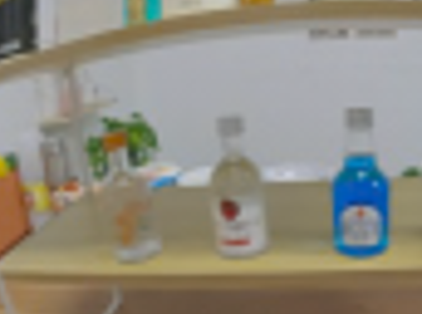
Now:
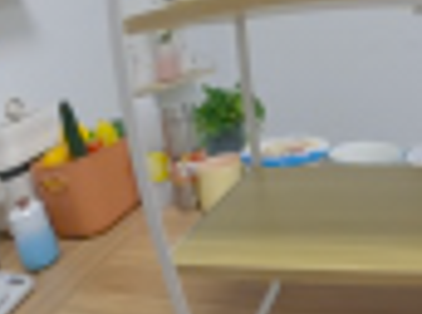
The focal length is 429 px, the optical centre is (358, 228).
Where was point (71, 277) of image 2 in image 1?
out of view
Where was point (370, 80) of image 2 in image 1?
[267, 106]
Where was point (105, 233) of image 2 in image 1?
out of view
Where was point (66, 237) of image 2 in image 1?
out of view
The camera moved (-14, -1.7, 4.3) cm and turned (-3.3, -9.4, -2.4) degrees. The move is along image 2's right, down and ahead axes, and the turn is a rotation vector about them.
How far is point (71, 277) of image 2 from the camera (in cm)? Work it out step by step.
In image 1: out of view, so can't triangulate
Estimated depth: about 56.1 cm
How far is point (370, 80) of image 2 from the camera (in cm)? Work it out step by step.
In image 1: (267, 106)
Lens distortion: too large to triangulate
Estimated depth: about 194.9 cm
